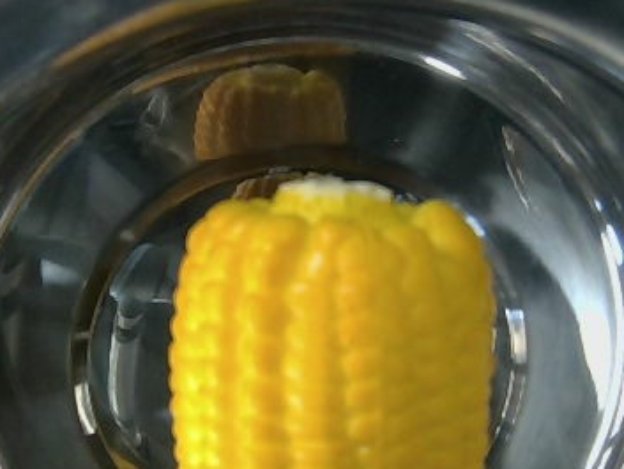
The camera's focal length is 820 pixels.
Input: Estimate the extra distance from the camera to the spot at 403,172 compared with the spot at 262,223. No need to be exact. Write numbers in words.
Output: Ten centimetres
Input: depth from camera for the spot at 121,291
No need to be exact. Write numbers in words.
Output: Twenty-three centimetres
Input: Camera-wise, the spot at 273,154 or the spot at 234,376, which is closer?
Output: The spot at 234,376
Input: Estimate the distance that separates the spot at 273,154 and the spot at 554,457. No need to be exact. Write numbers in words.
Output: Twelve centimetres
